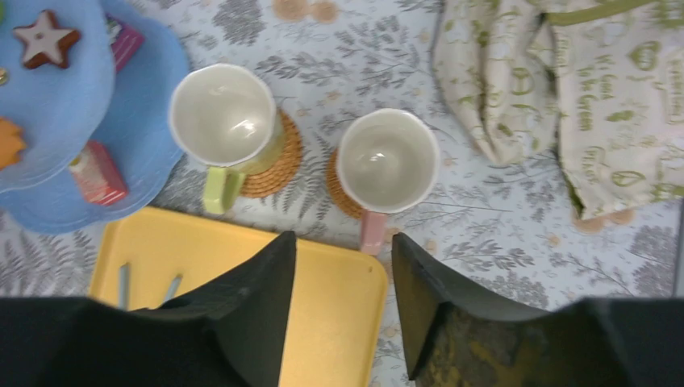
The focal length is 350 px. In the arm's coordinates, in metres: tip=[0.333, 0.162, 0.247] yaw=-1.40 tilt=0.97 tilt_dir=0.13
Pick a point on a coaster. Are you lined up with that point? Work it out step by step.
Coaster: pixel (262, 185)
Spot straight below the gripper: (335, 234)
Offset right in the picture ≈ -0.081 m
Offset up in the picture ≈ 0.055 m
Picture right, in the arm's axes = (cos(yaw), sin(yaw)) = (cos(-1.40), sin(-1.40)) = (0.170, -0.985)
Picture up, in the arm's axes = (-sin(yaw), cos(yaw)) = (0.985, 0.170)
Move = offset right · picture right + offset up · picture up = -0.081 · (0.170, -0.985) + 0.055 · (0.985, 0.170) = (0.040, 0.089) m
Target = tip + move = (0.333, 0.162) + (0.040, 0.089) = (0.373, 0.251) m
Distance to move = √(0.040² + 0.089²) = 0.098 m
Lined up (within 0.02 m)? 0.098 ≥ 0.02, so no
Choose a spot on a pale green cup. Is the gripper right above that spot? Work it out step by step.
Pale green cup: pixel (224, 117)
Spot straight below the gripper: (335, 234)
Offset right in the picture ≈ -0.112 m
Offset up in the picture ≈ 0.119 m
Picture right, in the arm's axes = (cos(yaw), sin(yaw)) = (cos(-1.40), sin(-1.40)) = (0.170, -0.985)
Picture up, in the arm's axes = (-sin(yaw), cos(yaw)) = (0.985, 0.170)
Move = offset right · picture right + offset up · picture up = -0.112 · (0.170, -0.985) + 0.119 · (0.985, 0.170) = (0.098, 0.131) m
Target = tip + move = (0.333, 0.162) + (0.098, 0.131) = (0.431, 0.293) m
Distance to move = √(0.098² + 0.131²) = 0.164 m
Lined up (within 0.02 m)? 0.164 ≥ 0.02, so no
